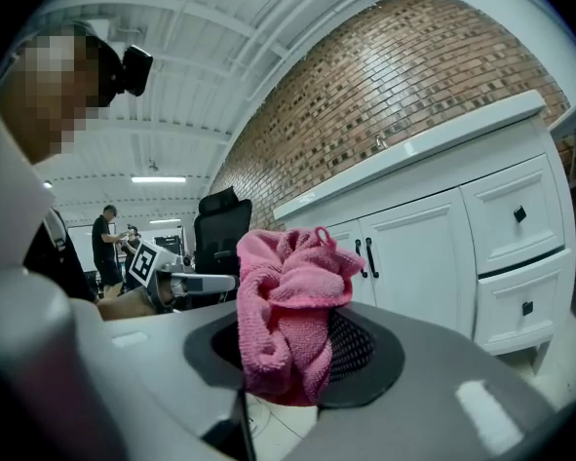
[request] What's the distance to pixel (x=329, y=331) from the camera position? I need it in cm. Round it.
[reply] Somewhere near 9 centimeters.
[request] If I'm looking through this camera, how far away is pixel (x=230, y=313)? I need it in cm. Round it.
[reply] Maybe 8 centimeters.
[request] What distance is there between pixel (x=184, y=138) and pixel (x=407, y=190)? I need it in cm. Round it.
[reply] Straight line: 341 centimeters.
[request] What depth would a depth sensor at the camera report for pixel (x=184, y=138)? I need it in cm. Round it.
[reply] I'd estimate 221 centimeters.
